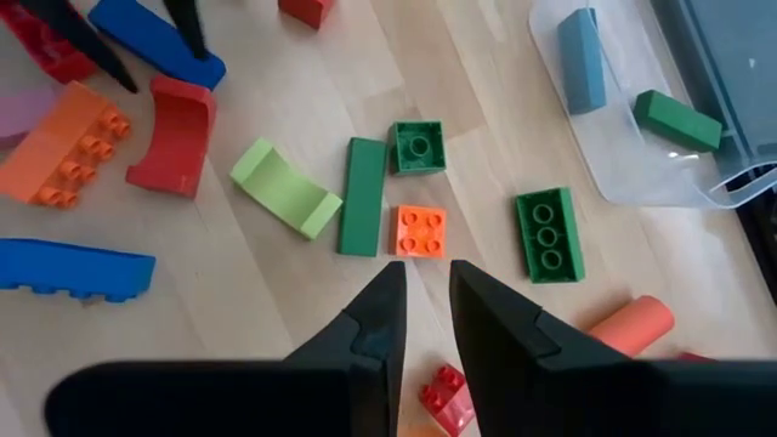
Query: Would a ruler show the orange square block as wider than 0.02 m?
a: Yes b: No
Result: a
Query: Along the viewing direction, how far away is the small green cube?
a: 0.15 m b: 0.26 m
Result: b
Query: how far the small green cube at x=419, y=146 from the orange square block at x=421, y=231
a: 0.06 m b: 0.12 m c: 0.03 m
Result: a
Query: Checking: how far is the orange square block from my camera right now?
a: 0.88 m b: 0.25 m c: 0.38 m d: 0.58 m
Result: b
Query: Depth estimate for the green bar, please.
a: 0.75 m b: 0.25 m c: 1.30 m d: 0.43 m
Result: b
